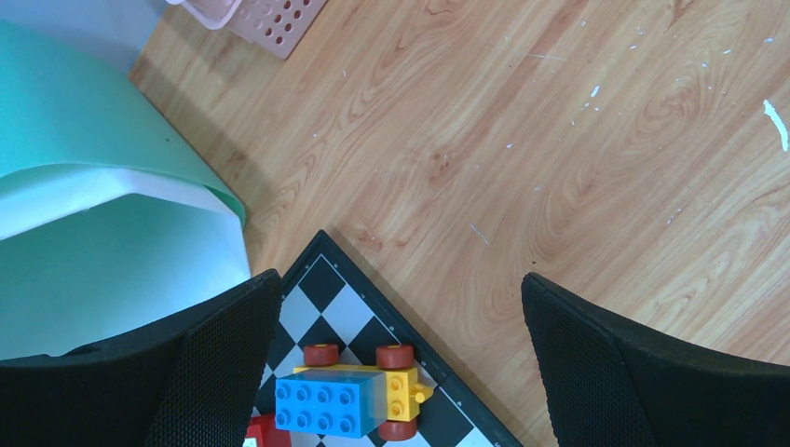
(1) Would the gripper still be short of the pink basket located at (x=261, y=19) after advancing 0.1 meters in the direction it points?
Solution: Yep.
(2) Where does the pink basket located at (x=261, y=19) sit laterally compared with the fingertips in m? Round it. Number only. Use signs: + is right.
Solution: -0.13
(3) What's the sideways correction so the jaws line up with the teal bin located at (x=93, y=186) in m? Round it. Number only. Positive means right.
Solution: -0.20
(4) Is the blue-and-yellow brick car located at (x=359, y=391) further left than the gripper is?
Solution: Yep.
